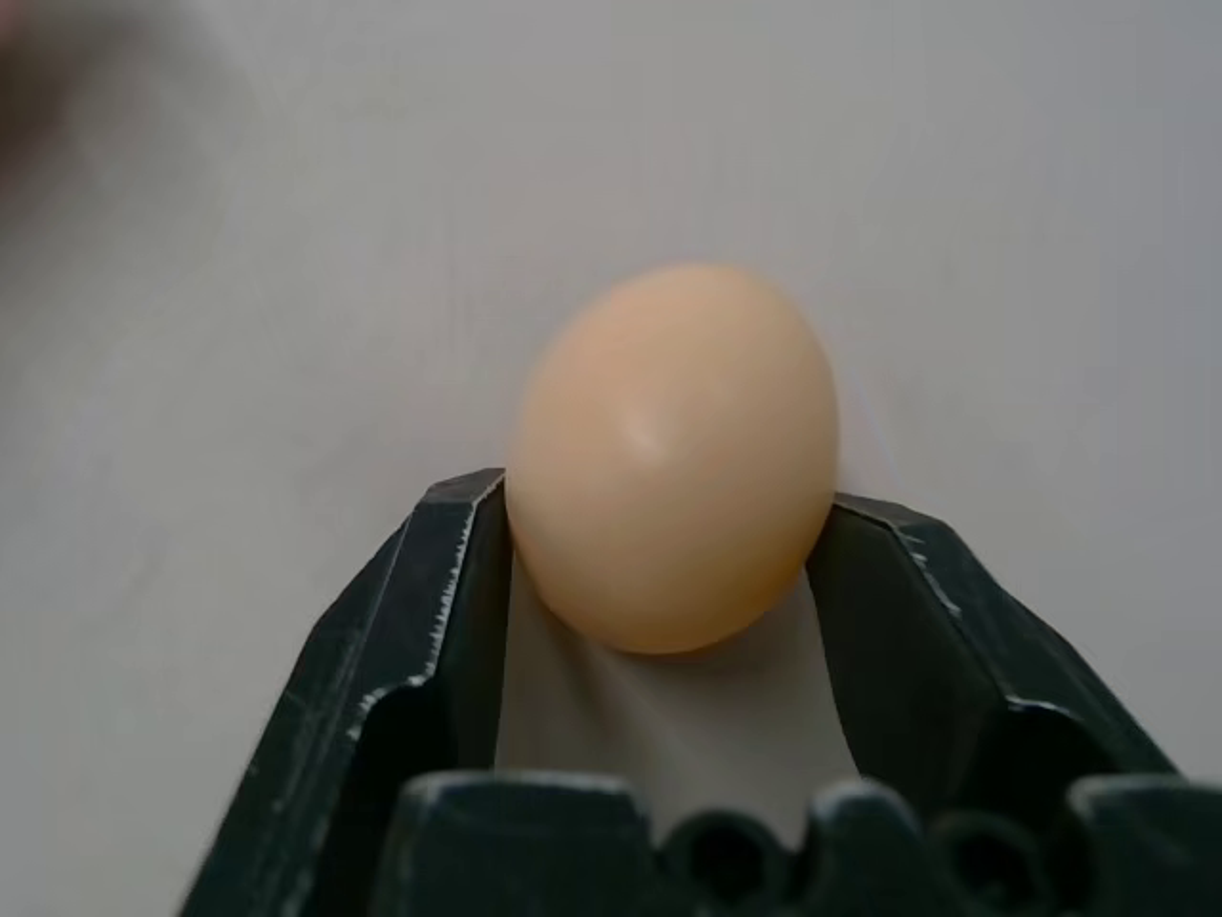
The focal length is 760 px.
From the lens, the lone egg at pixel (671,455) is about 7.8 centimetres away.
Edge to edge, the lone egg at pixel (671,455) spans 3.8 centimetres.
